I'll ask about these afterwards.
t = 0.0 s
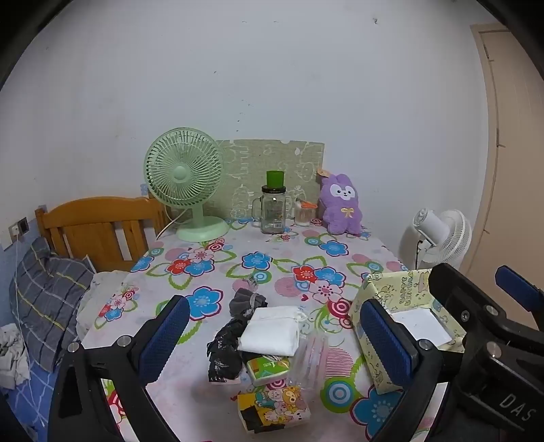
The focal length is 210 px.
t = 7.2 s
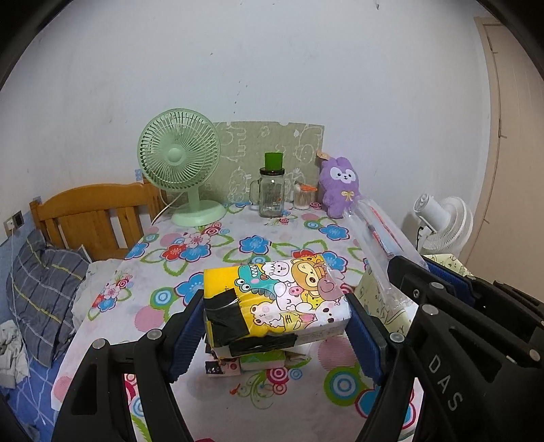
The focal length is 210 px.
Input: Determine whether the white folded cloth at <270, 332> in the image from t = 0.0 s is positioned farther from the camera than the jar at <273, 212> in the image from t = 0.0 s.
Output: No.
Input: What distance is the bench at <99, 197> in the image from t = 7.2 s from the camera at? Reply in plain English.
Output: The depth of the bench at <99, 197> in the image from t = 7.2 s is 61.1cm.
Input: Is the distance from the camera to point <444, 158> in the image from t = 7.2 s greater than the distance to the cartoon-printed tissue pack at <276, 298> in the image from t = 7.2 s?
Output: Yes.
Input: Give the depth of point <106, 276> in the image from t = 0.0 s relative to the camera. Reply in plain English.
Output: The image puts point <106, 276> in the image from t = 0.0 s at a depth of 54.0cm.
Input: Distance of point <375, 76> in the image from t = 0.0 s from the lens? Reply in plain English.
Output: The estimated depth of point <375, 76> in the image from t = 0.0 s from the camera is 55.3cm.
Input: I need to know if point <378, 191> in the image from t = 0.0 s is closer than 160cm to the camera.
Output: Yes.
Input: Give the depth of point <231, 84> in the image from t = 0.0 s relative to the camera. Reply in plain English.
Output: The scene depth at point <231, 84> in the image from t = 0.0 s is 55.7cm.
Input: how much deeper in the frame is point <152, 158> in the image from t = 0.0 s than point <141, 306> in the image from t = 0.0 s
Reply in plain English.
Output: With point <141, 306> in the image from t = 0.0 s set to zero depth, point <152, 158> in the image from t = 0.0 s sits at 10.5cm.
